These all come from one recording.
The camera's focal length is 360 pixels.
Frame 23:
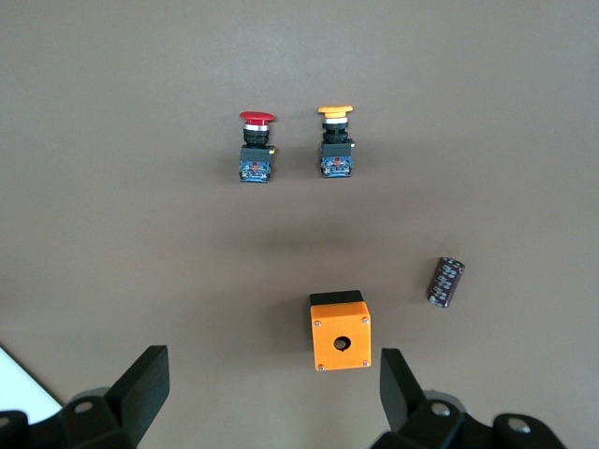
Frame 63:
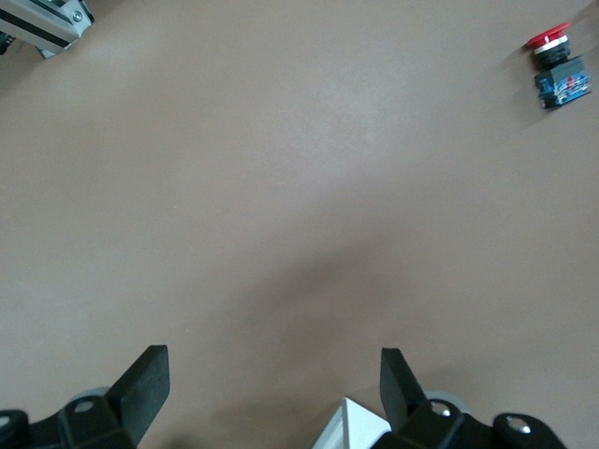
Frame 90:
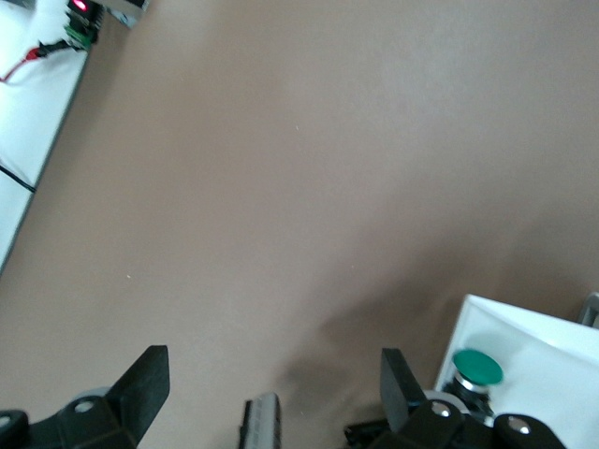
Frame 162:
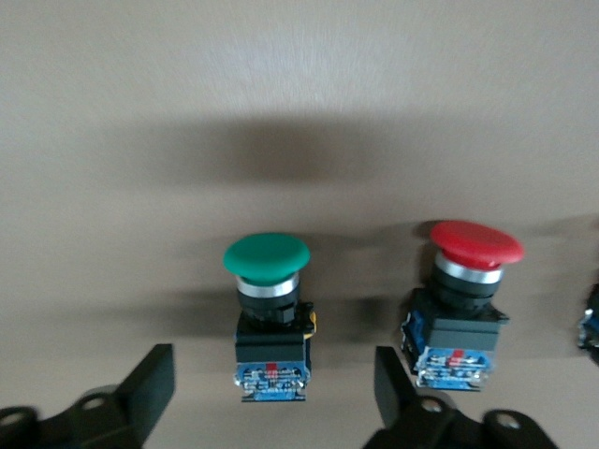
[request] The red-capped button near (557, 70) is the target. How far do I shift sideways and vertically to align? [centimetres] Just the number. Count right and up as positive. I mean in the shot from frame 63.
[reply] (+28.0, +19.6)
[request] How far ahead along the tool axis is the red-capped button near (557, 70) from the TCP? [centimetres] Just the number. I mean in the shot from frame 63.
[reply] 23.2
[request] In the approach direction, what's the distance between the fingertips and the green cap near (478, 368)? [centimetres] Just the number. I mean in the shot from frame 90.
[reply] 13.0
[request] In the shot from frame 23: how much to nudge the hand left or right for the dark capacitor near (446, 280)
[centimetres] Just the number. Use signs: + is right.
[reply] +20.4
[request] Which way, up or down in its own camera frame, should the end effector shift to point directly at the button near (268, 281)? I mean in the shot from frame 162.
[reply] up
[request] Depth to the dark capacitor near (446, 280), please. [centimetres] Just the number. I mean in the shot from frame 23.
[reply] 47.3
